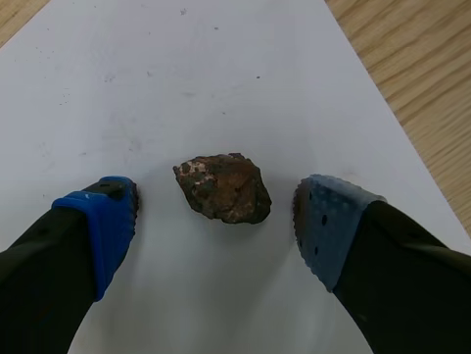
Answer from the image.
Guess how far the rough brown mineral near x=223, y=188 is from the lens.
A) 17cm
B) 10cm
C) 31cm
B
How wide is the rough brown mineral near x=223, y=188, for grasping purposes?
A) 2cm
B) 1cm
A
